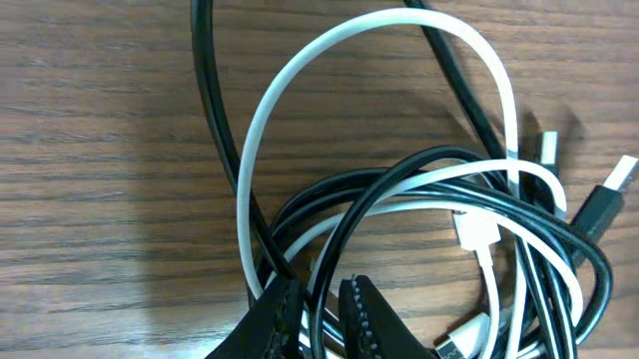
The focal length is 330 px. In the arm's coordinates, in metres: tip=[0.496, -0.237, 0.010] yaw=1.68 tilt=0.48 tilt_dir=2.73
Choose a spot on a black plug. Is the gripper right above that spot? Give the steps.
Black plug: at (598, 203)
Spot straight below the gripper: (316, 291)
Error right in the picture ≈ 0.104 m
Error up in the picture ≈ 0.025 m
Picture right, in the arm's axes = (cos(yaw), sin(yaw)) = (cos(1.68), sin(1.68)) = (-0.109, 0.994)
Picture up, in the arm's axes = (-sin(yaw), cos(yaw)) = (-0.994, -0.109)
Move = error right × picture right + error up × picture up = 0.104 × (-0.109, 0.994) + 0.025 × (-0.994, -0.109) = (-0.036, 0.101) m
New position = tip + move = (0.496, -0.237) + (-0.036, 0.101) = (0.460, -0.136) m
Distance to move = √((-0.036)² + 0.101²) = 0.107 m
Lined up (within 0.02 m)? 0.107 ≥ 0.02, so no
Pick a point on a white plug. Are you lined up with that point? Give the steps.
White plug: at (478, 234)
Spot straight below the gripper: (316, 291)
Error right in the picture ≈ 0.062 m
Error up in the picture ≈ 0.012 m
Picture right, in the arm's axes = (cos(yaw), sin(yaw)) = (cos(1.68), sin(1.68)) = (-0.109, 0.994)
Picture up, in the arm's axes = (-sin(yaw), cos(yaw)) = (-0.994, -0.109)
Move = error right × picture right + error up × picture up = 0.062 × (-0.109, 0.994) + 0.012 × (-0.994, -0.109) = (-0.019, 0.060) m
New position = tip + move = (0.496, -0.237) + (-0.019, 0.060) = (0.477, -0.177) m
Distance to move = √((-0.019)² + 0.060²) = 0.063 m
Lined up (within 0.02 m)? 0.063 ≥ 0.02, so no
